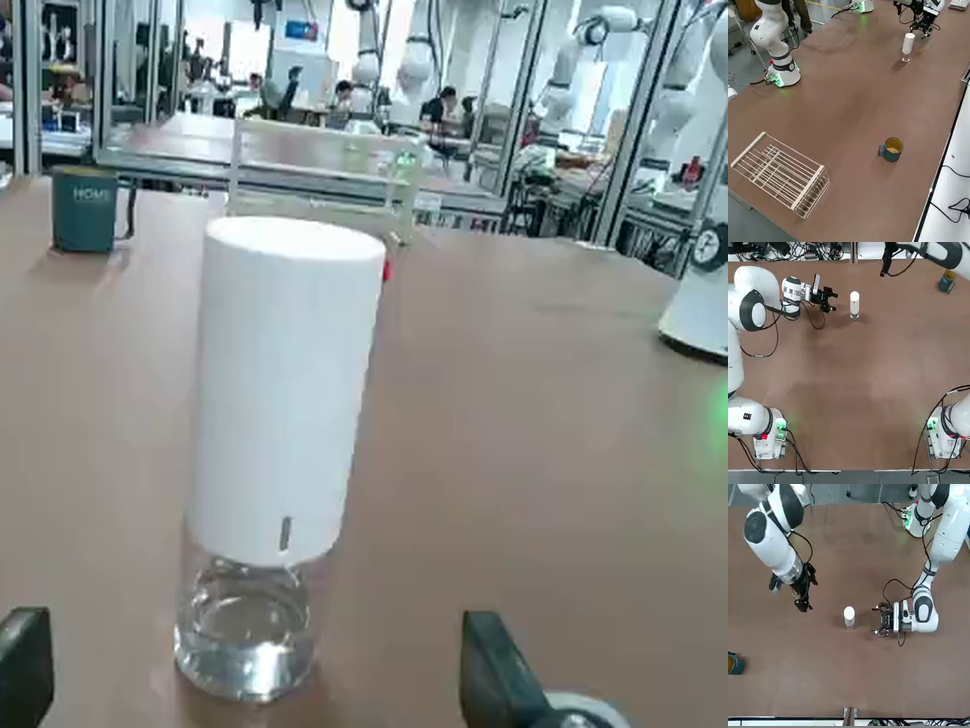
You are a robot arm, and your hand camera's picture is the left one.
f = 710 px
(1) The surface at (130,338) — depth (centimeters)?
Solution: 63.2 cm.
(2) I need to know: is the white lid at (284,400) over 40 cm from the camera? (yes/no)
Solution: No.
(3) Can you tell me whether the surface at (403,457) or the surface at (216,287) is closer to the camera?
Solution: The surface at (216,287).
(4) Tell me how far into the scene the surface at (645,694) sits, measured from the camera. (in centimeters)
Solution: 32.5 cm.
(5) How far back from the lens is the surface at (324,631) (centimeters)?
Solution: 32.6 cm.
